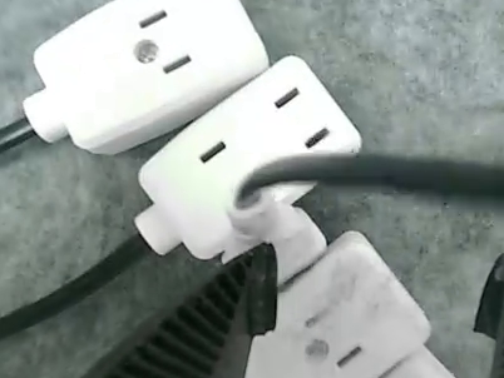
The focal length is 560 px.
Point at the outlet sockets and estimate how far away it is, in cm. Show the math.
Pixel: (245, 154)
Opposite edges: (150, 244), (327, 93)
Size in the image = √((327 - 150)² + (244 - 93)²) = 233 px
Real size ≈ 5.6 cm
Depth = focal length · real size / size in the image = 560 · 5.6 / 233 = 13.5 cm
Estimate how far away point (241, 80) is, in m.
0.134
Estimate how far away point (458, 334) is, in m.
0.155
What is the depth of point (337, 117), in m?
0.137
